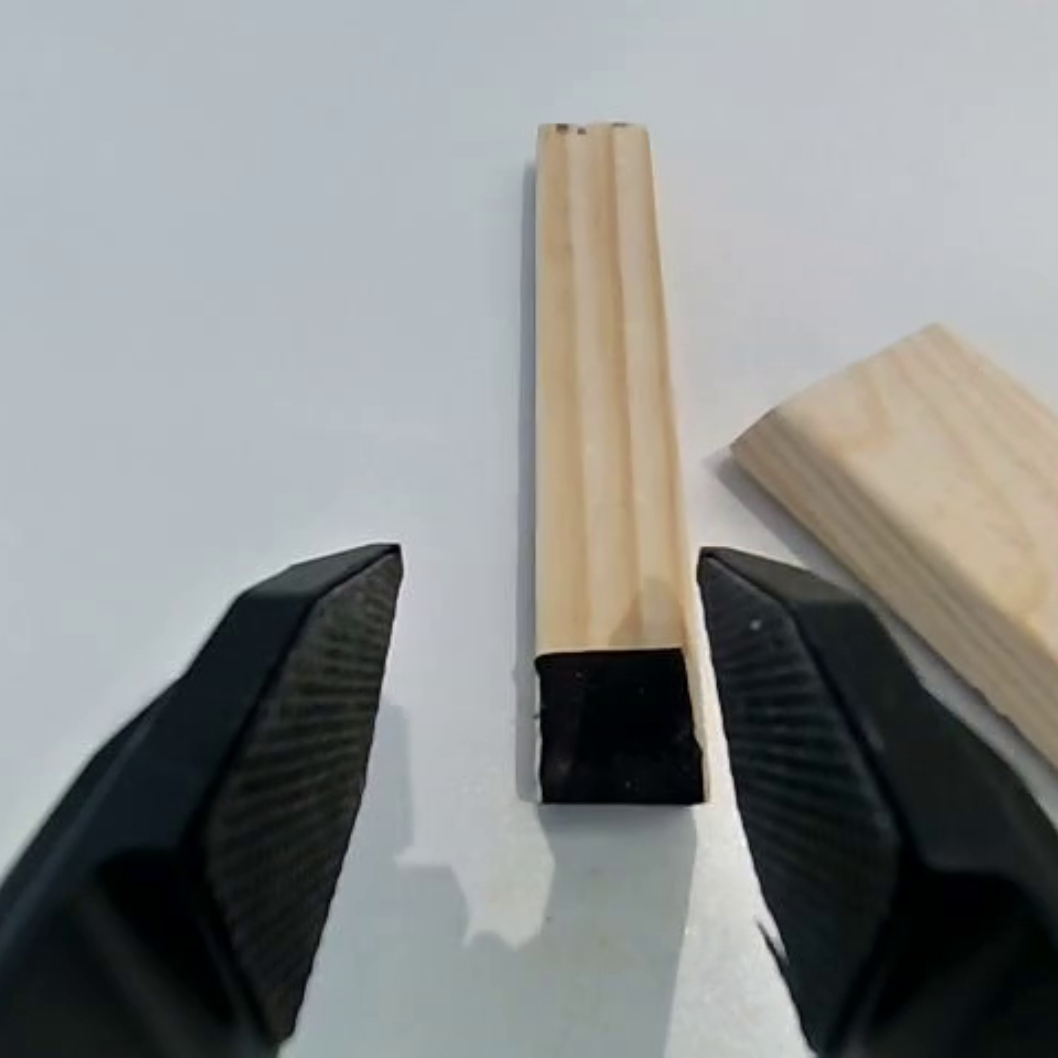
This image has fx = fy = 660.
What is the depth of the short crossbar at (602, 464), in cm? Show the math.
True span ≈ 2.8 cm
Opposite edges: (535, 466), (678, 462)
Span in pixels = sqrt((678 - 535)^2 + (466 - 462)^2) = 143 px
Distance = focal length * true span / span in pixels = 660 * 2.8 / 143 = 12.9 cm
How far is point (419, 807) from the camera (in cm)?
11.3
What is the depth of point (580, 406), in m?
0.14
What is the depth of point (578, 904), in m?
0.11
